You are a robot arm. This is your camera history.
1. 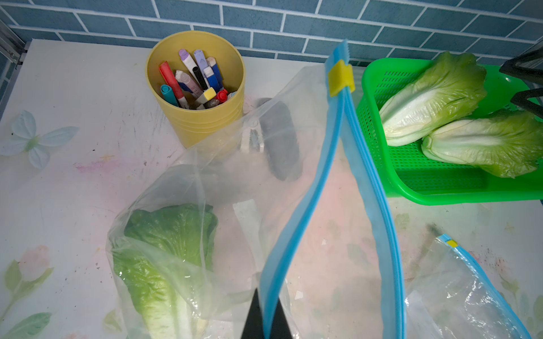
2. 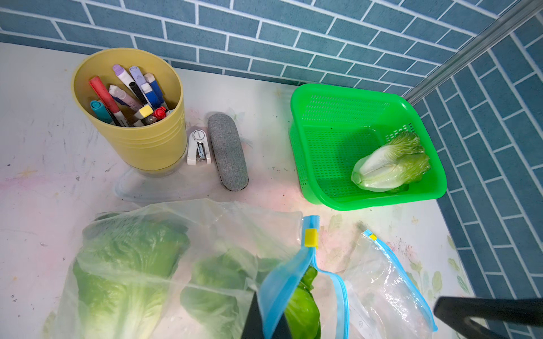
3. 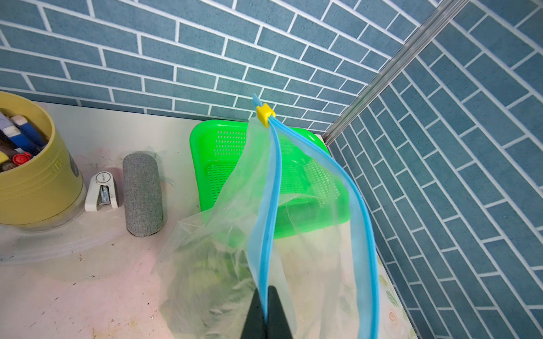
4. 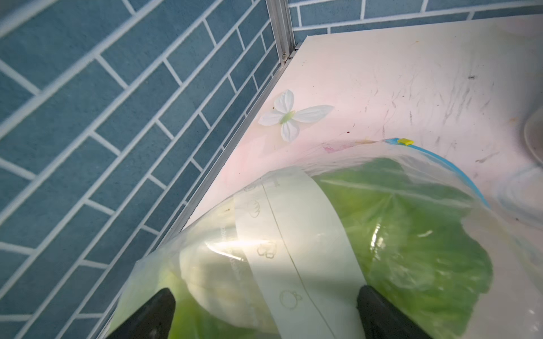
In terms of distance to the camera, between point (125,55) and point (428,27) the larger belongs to point (428,27).
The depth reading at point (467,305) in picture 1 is 339 mm.
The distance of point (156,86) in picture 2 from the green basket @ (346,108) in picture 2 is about 428 mm.
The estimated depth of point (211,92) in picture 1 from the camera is 236 mm.
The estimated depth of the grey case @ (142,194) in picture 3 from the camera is 350 mm.
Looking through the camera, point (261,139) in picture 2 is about 450 mm away.
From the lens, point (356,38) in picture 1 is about 433 mm away.
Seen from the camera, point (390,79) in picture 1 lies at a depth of 376 mm.
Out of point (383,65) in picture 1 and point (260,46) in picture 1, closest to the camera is point (383,65) in picture 1.
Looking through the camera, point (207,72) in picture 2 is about 480 mm away.
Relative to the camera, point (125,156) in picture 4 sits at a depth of 257 mm.
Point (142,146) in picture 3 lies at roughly 426 mm from the camera.
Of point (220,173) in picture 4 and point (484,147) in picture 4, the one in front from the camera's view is point (484,147) in picture 4.
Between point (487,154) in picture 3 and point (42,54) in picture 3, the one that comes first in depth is point (42,54) in picture 3.
